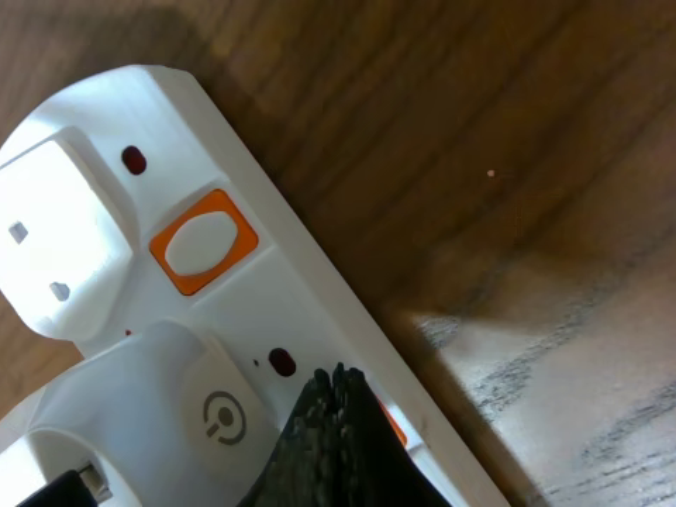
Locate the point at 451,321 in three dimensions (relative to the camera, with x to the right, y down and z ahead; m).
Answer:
(0.026, 0.016, 0.108)

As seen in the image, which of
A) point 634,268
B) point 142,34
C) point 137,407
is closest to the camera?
point 137,407

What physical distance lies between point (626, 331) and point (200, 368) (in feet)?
0.282

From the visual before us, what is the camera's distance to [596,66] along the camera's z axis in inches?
3.39

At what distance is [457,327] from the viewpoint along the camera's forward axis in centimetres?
10.8

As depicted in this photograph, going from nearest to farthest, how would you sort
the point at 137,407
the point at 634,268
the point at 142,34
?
the point at 137,407, the point at 634,268, the point at 142,34

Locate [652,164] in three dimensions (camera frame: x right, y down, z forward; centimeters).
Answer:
(5.9, -1.7, 8.8)

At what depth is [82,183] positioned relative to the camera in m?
0.095

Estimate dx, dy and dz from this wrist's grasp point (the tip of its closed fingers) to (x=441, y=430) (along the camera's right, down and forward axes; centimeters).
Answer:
(2.9, 0.7, 1.3)

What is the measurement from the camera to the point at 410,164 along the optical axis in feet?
0.334

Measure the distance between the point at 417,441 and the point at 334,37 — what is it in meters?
0.090

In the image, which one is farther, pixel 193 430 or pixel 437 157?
pixel 437 157

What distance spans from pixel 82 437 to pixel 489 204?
0.289 ft

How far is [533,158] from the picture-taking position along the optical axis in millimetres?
94

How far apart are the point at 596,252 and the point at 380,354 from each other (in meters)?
0.050

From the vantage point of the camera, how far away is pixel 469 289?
0.344 ft

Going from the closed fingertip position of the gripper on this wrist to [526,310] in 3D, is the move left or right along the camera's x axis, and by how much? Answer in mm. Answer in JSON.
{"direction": "right", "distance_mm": 46}

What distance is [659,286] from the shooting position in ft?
0.304

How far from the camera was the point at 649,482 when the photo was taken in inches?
4.08

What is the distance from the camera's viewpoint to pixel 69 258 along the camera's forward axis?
0.104m

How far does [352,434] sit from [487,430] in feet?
0.182

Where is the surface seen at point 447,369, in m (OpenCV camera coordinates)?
(0.026, 0.028, 0.112)

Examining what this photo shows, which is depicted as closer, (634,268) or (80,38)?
(634,268)

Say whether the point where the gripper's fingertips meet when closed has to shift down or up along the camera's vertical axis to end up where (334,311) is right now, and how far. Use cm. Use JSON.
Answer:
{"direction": "up", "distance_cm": 2.2}

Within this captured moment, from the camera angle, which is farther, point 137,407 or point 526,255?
point 526,255

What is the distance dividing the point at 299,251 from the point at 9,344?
13.8 cm

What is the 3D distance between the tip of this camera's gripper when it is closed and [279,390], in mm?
11
